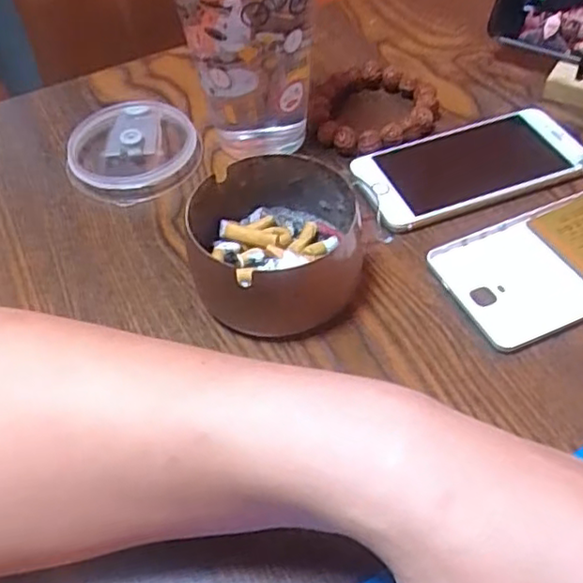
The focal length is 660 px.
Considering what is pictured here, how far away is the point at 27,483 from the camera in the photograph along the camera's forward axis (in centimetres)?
20.9

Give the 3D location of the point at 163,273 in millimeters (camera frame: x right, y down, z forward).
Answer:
(-70, -10, 363)

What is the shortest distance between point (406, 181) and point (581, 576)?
0.42 meters

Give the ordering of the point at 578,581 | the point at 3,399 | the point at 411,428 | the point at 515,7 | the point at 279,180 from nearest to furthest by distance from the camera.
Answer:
1. the point at 578,581
2. the point at 411,428
3. the point at 3,399
4. the point at 279,180
5. the point at 515,7

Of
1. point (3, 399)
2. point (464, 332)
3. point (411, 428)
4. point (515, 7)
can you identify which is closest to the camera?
point (411, 428)

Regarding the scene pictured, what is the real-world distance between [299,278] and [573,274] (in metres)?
0.15

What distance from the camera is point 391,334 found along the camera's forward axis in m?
0.32

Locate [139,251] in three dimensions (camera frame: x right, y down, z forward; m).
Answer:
(-0.086, -0.023, 0.373)

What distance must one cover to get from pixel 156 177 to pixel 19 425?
22.5 cm

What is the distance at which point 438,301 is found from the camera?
0.34 meters

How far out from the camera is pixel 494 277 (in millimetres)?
345

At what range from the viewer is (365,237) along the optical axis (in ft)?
1.20

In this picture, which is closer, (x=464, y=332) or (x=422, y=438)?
(x=422, y=438)

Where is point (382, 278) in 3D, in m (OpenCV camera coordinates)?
(0.048, -0.007, 0.347)

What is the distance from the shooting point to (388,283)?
13.63 inches

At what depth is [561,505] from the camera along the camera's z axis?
6.80 inches

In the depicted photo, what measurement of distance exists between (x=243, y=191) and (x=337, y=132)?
0.09 meters

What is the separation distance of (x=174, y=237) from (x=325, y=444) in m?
0.22

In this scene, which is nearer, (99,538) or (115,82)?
(99,538)

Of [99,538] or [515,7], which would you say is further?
[515,7]

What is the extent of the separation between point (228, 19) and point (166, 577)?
0.27 m

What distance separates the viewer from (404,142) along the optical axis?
412 millimetres

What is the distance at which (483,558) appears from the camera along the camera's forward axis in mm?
168
